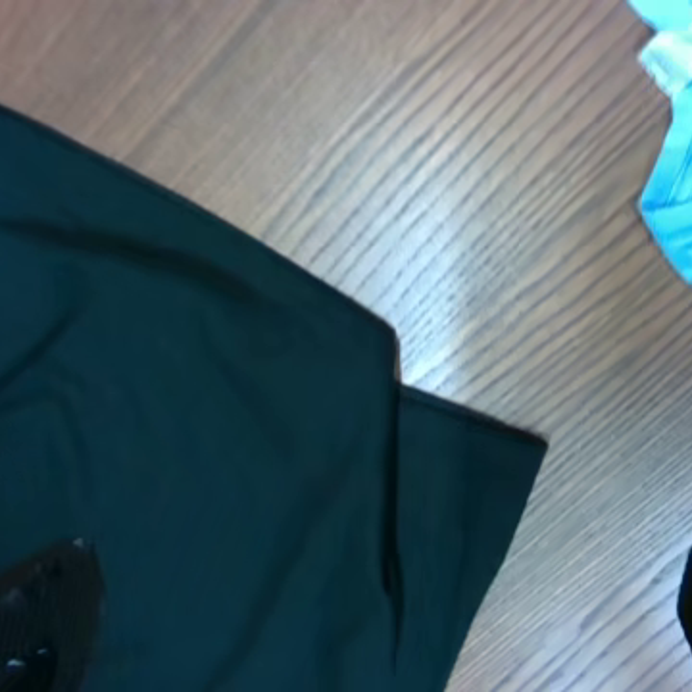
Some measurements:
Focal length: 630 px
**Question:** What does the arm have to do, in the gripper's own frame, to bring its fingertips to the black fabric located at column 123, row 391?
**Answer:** Left 16.4 cm / down 11.3 cm / forward 26.1 cm.

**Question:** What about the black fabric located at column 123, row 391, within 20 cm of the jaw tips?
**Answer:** Nope.

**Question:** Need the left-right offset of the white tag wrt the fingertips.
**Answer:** Right 13.8 cm.

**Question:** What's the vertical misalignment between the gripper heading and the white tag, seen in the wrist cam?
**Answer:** Up 7.4 cm.

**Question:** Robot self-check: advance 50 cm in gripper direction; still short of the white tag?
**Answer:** Nope.

